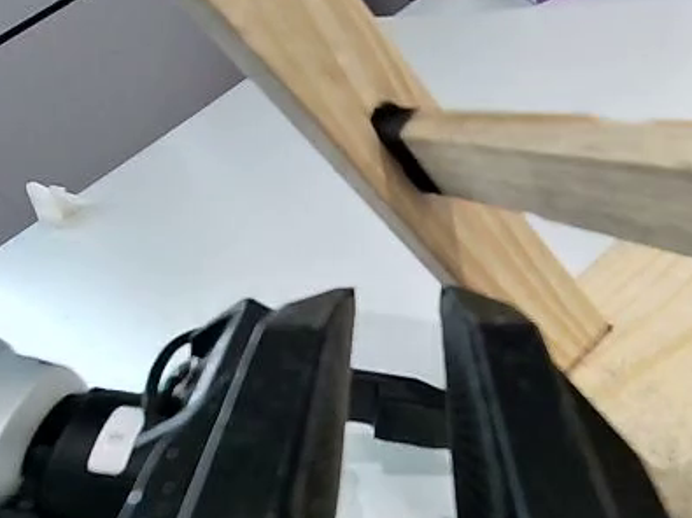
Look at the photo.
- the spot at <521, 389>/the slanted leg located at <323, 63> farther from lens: slanted leg located at <323, 63>
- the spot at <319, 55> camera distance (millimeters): 131
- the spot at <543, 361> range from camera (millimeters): 67
